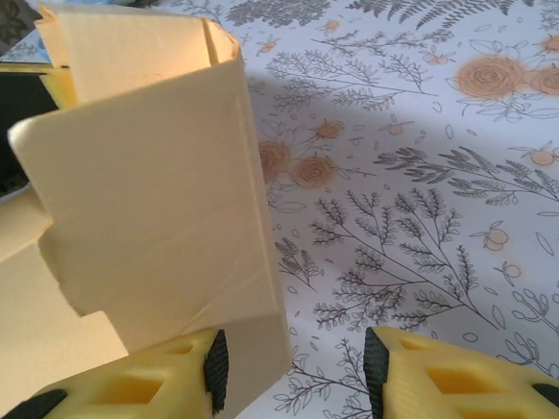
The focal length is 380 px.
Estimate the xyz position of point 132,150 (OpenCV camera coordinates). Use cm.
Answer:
(-2.6, -1.0, 6.6)

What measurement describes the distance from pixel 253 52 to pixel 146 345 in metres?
0.332

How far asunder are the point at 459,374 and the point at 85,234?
2.90 inches

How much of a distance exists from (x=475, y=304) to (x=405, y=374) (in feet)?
0.461

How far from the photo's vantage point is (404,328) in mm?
188

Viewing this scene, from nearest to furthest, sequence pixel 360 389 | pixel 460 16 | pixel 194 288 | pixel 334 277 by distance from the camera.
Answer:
pixel 194 288
pixel 360 389
pixel 334 277
pixel 460 16

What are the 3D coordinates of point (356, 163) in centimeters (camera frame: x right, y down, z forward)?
(5.2, -3.1, 25.2)

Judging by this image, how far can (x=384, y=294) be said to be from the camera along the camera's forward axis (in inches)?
7.89

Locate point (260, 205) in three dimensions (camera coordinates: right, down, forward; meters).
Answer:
(-0.004, -0.001, 0.088)

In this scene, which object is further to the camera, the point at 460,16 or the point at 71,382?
the point at 460,16

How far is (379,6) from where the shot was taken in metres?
0.340

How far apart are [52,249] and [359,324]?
164 millimetres

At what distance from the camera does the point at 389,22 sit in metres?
0.323

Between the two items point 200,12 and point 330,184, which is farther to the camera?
point 200,12

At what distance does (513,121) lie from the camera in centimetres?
23.2

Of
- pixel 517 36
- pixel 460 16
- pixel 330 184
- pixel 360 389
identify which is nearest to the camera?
pixel 360 389

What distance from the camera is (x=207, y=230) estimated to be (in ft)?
0.267

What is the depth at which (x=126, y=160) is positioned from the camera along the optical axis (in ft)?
0.216

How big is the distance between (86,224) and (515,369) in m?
0.081

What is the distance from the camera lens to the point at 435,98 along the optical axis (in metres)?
0.262

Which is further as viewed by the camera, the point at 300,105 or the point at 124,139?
the point at 300,105

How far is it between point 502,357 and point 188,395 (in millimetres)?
162

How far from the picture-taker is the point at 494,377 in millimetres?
64
